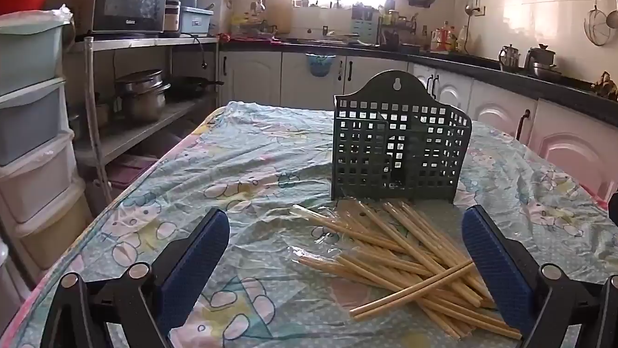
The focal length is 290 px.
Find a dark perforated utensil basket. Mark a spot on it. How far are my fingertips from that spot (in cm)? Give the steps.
Where the fingertips would meet: pixel (340, 209), depth ≈ 13.1 cm
Dark perforated utensil basket: pixel (399, 144), depth ≈ 36.5 cm
Forward = object depth - fingertip depth = 36.5 - 13.1 = 23.4 cm
Right of the fingertips ≈ 7.6 cm
Down from the fingertips ≈ -2.3 cm
Straight-line distance = sqrt(forward^2 + right^2 + down^2) = sqrt(23.4^2 + 7.6^2 + (-2.3)^2) = 24.7 cm
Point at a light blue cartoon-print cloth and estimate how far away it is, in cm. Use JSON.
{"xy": [271, 336], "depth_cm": 16.1}
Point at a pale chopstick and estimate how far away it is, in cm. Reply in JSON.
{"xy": [407, 294], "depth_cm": 19.1}
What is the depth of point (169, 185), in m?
0.331
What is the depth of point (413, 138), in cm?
34.0
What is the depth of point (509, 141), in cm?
62.9
